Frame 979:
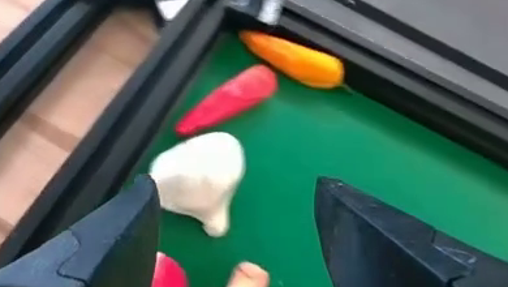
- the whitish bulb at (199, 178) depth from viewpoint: 6.3 inches
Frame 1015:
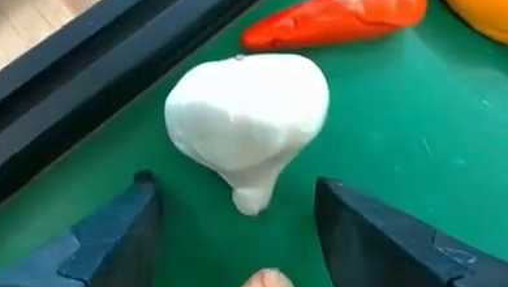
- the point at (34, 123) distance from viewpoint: 3.7 inches
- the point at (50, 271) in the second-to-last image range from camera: 2.3 inches
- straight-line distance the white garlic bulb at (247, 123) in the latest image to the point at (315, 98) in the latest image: 0.8 inches
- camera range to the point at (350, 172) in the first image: 8.2 inches
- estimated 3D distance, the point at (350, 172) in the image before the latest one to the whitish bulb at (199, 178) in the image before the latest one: 3.2 inches
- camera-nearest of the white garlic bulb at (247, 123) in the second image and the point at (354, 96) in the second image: The white garlic bulb at (247, 123) in the second image
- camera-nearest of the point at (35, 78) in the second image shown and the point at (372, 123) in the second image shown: The point at (35, 78) in the second image shown
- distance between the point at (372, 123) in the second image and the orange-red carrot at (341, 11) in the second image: 1.3 inches
